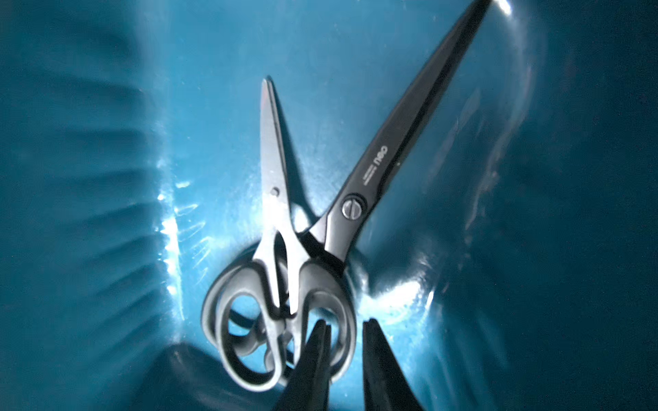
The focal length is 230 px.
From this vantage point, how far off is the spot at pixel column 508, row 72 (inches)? approximately 3.0 inches
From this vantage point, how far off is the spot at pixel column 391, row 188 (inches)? approximately 3.8 inches
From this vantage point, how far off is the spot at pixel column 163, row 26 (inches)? approximately 3.3 inches
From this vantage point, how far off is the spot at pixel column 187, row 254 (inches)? approximately 4.7 inches
